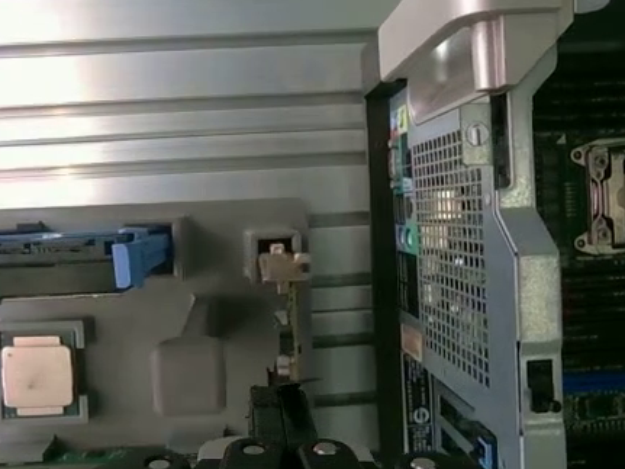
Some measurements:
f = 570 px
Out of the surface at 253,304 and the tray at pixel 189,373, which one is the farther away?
the surface at 253,304
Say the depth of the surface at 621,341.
about 0.387 m
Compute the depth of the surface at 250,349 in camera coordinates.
about 0.367 m
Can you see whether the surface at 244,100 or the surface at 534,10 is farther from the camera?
the surface at 244,100
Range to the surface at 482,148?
about 0.230 m
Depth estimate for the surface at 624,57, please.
about 0.378 m
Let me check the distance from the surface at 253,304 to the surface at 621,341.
about 0.238 m
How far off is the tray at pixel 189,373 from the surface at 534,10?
about 0.190 m
